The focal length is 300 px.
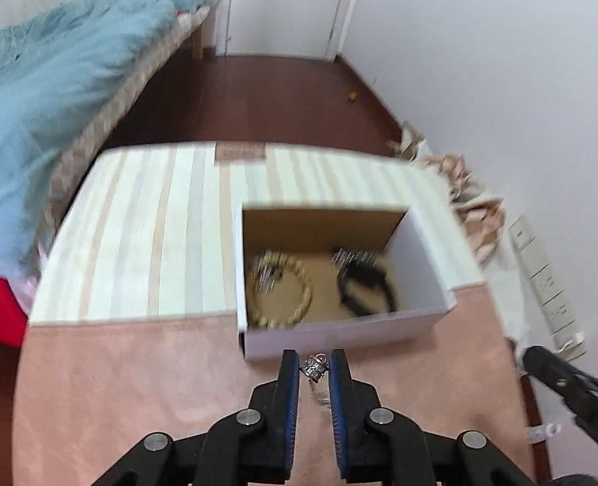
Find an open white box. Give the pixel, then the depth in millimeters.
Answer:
(344, 333), 230 millimeters

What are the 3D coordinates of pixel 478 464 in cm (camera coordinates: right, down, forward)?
(4.0, 4.8, 4.4)

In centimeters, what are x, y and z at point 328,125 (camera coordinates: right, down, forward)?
(14.3, -59.1, 143.1)

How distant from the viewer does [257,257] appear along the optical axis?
31.8 centimetres

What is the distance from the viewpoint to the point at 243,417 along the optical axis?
0.068m

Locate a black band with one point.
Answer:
(363, 275)

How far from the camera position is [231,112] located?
1387 millimetres

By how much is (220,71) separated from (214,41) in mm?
450

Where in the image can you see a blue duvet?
[14, 108]

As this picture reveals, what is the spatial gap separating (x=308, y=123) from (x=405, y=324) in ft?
4.412

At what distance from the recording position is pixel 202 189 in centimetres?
37.8

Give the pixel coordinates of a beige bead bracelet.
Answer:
(308,289)

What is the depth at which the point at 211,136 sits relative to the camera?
1238mm

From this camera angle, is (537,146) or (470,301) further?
(537,146)

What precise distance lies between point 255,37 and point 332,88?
0.840 meters

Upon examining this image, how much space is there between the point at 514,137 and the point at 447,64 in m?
0.485

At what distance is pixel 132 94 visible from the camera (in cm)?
62.1

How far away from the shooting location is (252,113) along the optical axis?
4.584 ft

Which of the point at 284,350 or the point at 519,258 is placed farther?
the point at 519,258

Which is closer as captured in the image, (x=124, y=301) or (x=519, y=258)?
(x=124, y=301)

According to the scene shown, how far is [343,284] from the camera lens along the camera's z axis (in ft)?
0.986
